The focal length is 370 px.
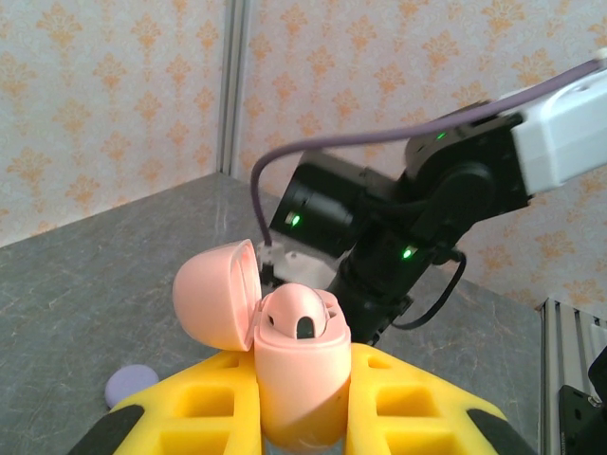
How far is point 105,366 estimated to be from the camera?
393mm

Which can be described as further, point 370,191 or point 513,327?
point 513,327

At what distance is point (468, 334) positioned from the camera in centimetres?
53.6

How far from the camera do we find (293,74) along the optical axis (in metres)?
0.750

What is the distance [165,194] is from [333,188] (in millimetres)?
561

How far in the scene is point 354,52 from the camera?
674 mm

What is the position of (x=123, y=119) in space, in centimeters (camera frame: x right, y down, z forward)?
(-30.6, -19.0, 64.9)

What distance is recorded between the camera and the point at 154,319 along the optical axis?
46.0 centimetres

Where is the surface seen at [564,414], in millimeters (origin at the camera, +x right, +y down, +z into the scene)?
(310, 217, 431)

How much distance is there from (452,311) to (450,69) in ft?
1.276

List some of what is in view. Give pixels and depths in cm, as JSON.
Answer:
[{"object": "pink charging case", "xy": [296, 353], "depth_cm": 6.8}]

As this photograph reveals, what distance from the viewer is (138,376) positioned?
0.369m

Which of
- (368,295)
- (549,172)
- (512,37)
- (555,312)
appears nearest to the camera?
(549,172)

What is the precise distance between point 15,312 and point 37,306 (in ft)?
0.070

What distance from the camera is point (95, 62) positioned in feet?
1.867

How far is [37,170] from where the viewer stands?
1.825 feet

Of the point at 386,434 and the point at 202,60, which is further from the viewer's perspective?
the point at 202,60

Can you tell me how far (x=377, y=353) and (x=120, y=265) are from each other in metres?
0.529
